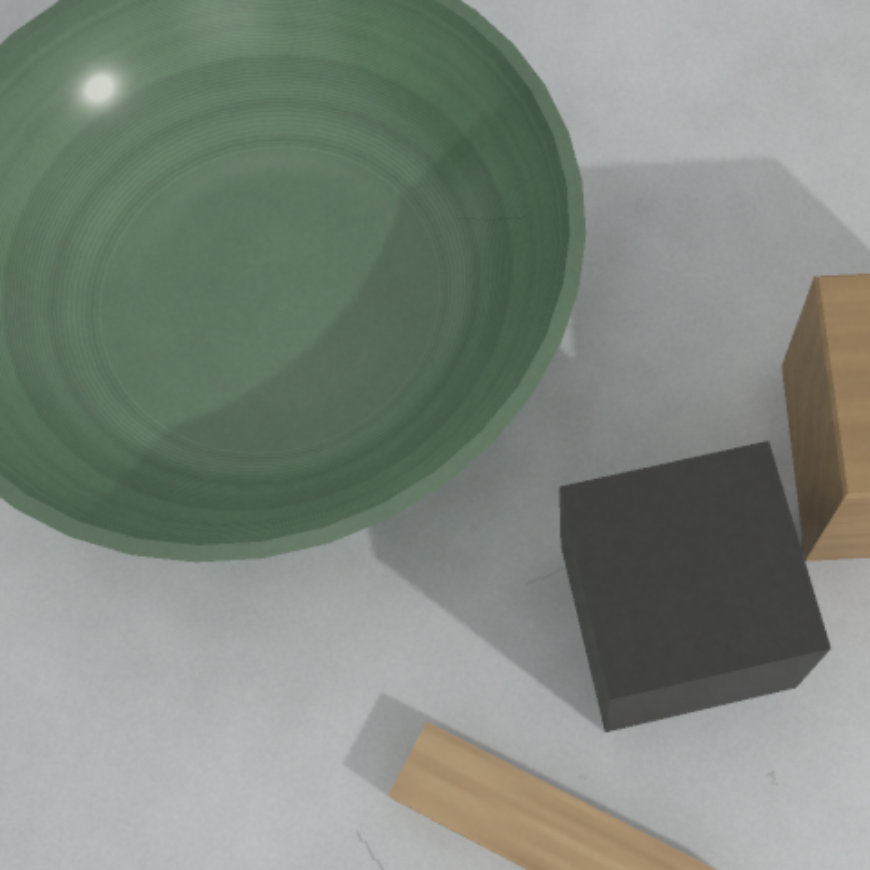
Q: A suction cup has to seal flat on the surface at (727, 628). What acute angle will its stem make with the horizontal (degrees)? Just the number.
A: 90
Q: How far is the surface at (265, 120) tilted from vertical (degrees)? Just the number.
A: 60
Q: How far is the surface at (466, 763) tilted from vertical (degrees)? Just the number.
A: 90
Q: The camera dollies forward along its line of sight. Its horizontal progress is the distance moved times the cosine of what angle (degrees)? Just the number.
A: 69
